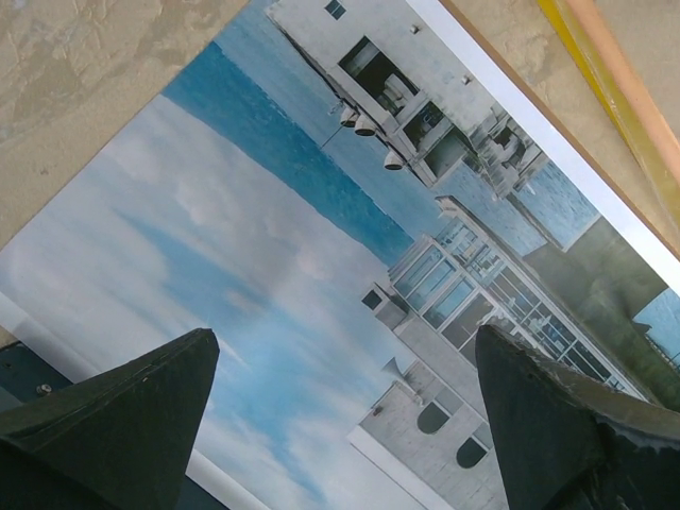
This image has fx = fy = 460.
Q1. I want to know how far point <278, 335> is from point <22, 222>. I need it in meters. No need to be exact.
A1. 0.15 m

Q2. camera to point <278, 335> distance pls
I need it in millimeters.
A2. 265 mm

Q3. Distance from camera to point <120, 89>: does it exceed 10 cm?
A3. yes

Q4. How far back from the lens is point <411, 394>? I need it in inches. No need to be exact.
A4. 11 in

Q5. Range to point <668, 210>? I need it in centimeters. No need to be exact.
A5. 28 cm

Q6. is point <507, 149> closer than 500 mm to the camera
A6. yes

